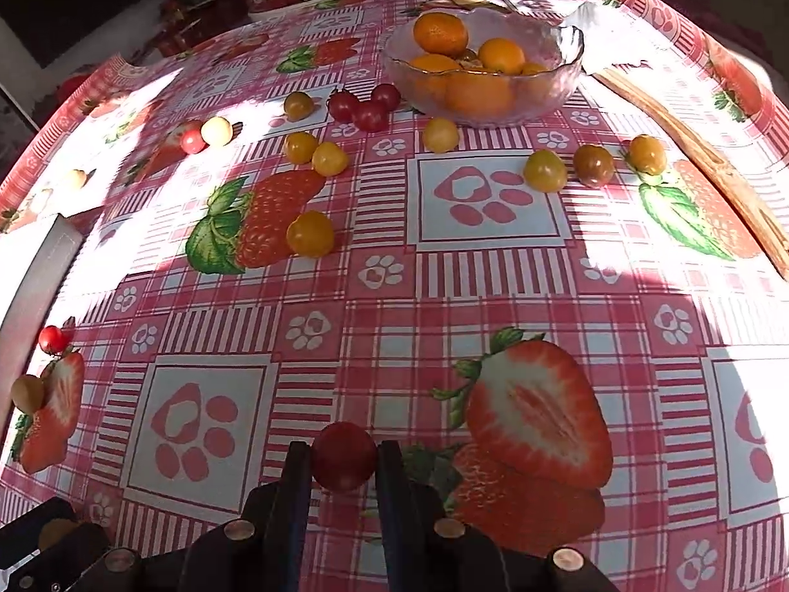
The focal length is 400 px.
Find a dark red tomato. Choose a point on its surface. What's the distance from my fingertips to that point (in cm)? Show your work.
Where the fingertips would meet: at (343, 464), depth: about 12.9 cm
Dark red tomato: at (341, 451), depth: about 11.4 cm
Ahead = object depth - fingertip depth = 11.4 - 12.9 = -1.5 cm
Right of the fingertips: about -0.1 cm
Down from the fingertips: about -0.8 cm
Straight-line distance = sqrt(ahead^2 + right^2 + down^2) = sqrt((-1.5)^2 + (-0.1)^2 + (-0.8)^2) = 1.7 cm
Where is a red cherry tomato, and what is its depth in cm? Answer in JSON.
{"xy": [384, 93], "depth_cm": 21.2}
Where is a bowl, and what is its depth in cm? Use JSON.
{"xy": [477, 98], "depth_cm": 16.3}
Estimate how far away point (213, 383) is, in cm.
17.0
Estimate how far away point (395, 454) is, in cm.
10.9
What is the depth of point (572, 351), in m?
0.130
